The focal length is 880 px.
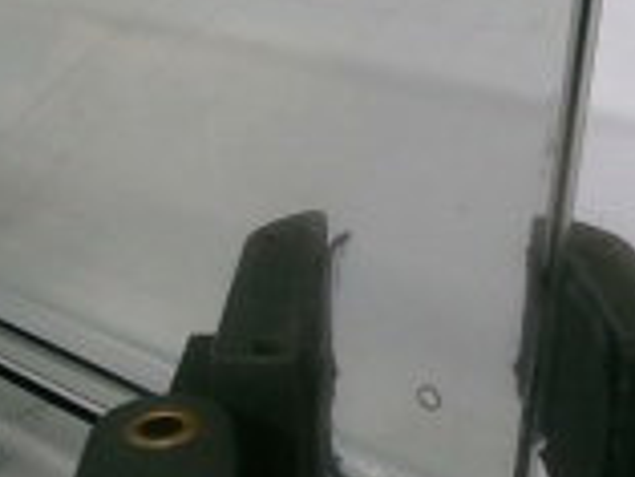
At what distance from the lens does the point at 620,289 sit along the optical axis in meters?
0.080

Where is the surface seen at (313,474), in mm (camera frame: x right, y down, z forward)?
(0, 20, 75)

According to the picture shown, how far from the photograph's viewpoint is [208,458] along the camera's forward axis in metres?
0.065

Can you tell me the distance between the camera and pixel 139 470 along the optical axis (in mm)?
64

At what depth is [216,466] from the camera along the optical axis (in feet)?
0.209

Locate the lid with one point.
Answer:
(111, 86)

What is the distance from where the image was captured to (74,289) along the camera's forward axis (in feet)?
0.441

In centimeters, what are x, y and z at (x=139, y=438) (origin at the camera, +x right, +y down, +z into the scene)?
(-1.4, 1.5, 6.8)

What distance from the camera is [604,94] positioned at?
0.220m

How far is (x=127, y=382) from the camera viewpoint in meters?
0.129

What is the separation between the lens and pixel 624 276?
83mm
